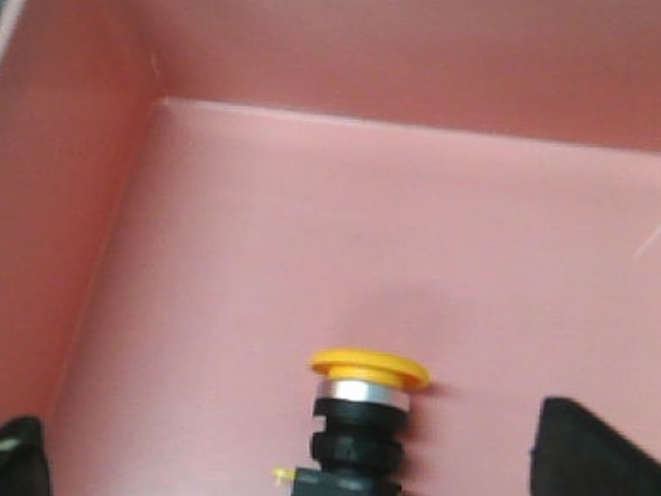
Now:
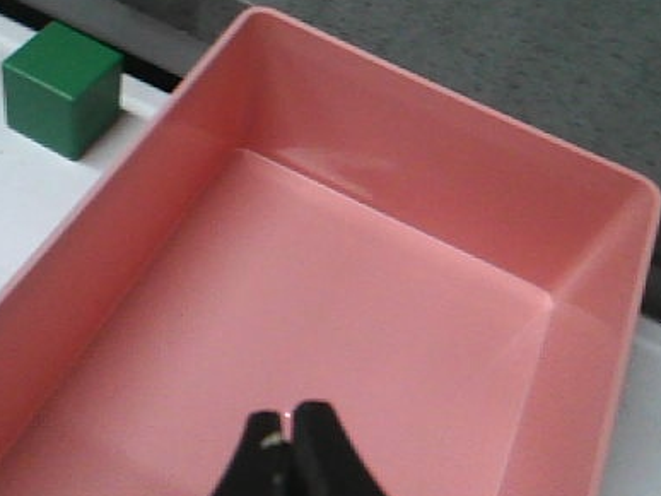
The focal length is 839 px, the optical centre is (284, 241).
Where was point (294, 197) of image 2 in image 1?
[261, 150]
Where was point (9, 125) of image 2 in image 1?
out of view
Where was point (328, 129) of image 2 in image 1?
[269, 38]
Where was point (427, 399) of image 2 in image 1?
hidden
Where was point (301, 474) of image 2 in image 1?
on the gripper
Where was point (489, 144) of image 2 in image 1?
out of view
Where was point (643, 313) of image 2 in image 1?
out of view
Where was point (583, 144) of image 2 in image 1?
out of view
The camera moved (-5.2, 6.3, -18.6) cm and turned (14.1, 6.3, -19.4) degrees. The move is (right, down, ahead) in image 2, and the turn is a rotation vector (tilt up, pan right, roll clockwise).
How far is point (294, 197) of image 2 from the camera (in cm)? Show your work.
Same point in image 1: (261, 150)
Lens distortion: small
Without the rotation = (261, 150) rotated by (-14.1, -6.3, 19.4) degrees = (166, 336)
Parallax in y = 336 - 197 = 139 px
Pixels from centre = 336 - 241 = 95 px
Depth = (focal length × move down - pixels from centre × move ahead) / parallax = (839 × 6.3 - 95 × (-18.6)) / 139 = (5285.7 - (-1767)) / 139 = 7052.7 / 139 = 50.7 cm
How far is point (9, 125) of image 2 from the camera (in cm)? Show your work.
Same point in image 1: out of view, so can't triangulate
Depth ≈ 50.3 cm
